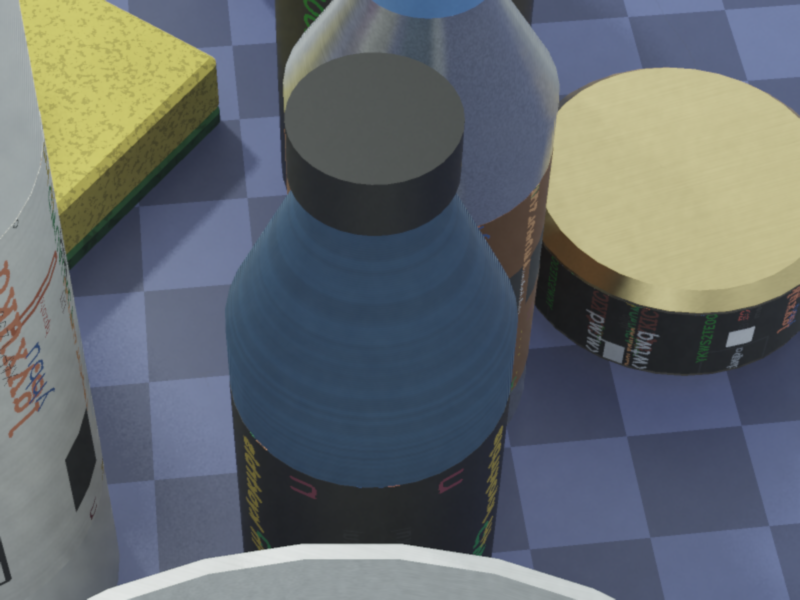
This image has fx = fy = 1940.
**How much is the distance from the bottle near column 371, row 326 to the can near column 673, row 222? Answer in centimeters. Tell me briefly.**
Somewhere around 17.7 cm.

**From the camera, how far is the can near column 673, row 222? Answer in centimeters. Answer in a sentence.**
The camera is 49.6 cm from the can near column 673, row 222.

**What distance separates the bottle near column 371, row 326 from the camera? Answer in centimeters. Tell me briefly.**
Estimated at 33.7 cm.

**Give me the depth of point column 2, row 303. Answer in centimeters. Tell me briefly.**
About 35.1 cm from the camera.

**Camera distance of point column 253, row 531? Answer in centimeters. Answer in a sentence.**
Its depth is about 40.1 cm.

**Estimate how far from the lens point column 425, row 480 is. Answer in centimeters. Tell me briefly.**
Estimated at 36.4 cm.

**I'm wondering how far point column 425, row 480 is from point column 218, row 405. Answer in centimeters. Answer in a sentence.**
That's roughly 14.6 cm.

